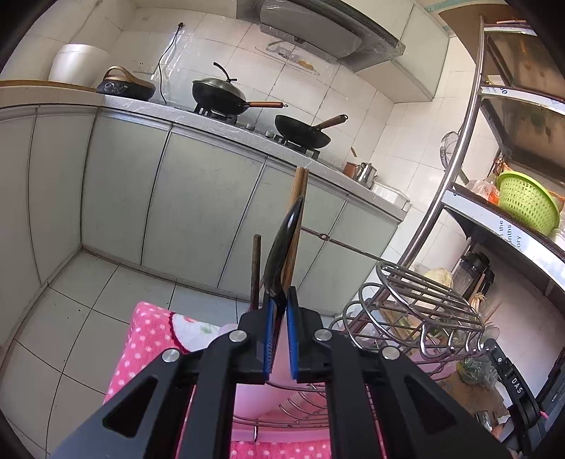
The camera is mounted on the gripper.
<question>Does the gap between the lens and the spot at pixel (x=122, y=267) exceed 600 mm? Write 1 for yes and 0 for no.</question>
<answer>1</answer>
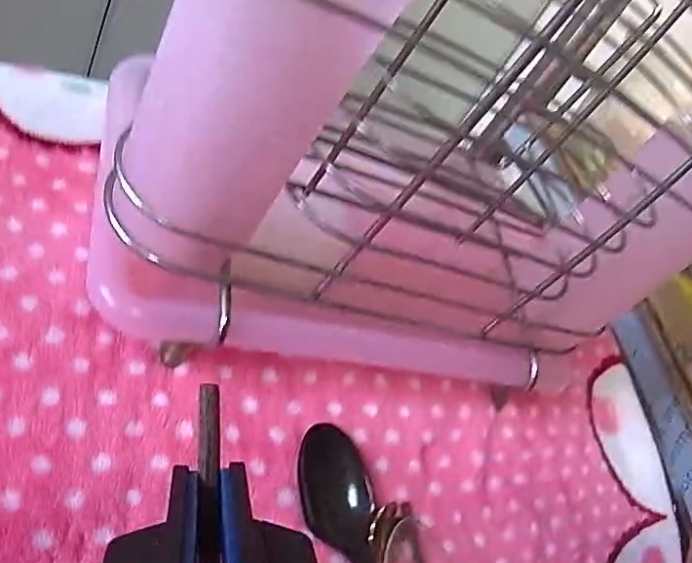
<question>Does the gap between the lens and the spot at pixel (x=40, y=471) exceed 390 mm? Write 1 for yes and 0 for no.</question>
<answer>0</answer>
